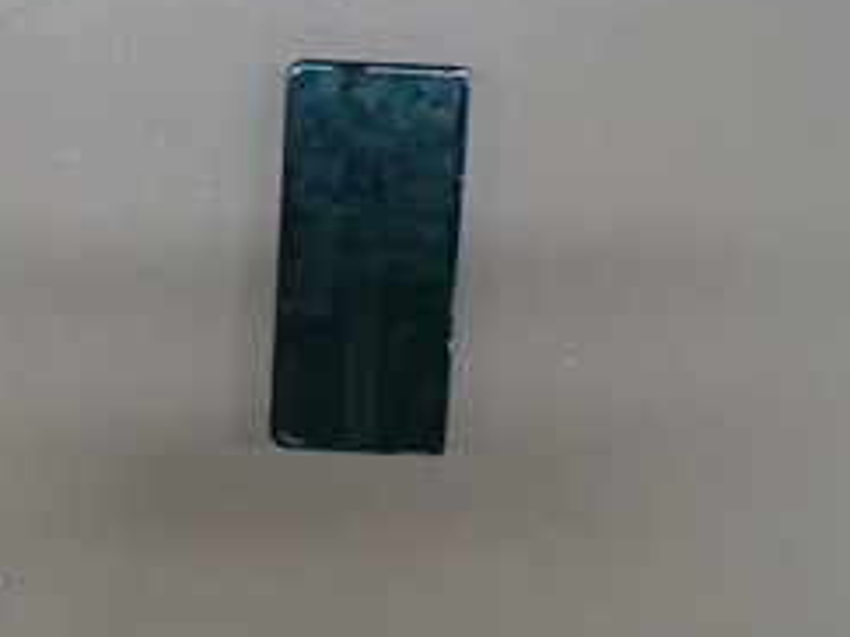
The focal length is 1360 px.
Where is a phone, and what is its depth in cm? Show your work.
Pixel: (376, 127)
Edges: (357, 448), (379, 64)
Size in the image = √((379 - 357)² + (448 - 64)²) = 385 px
True size ≈ 15.5 cm
Depth = focal length × true size / size in the image = 1360 × 15.5 / 385 = 54.8 cm
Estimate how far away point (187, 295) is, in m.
0.553
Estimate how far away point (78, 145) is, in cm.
54.4
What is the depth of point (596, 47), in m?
0.536
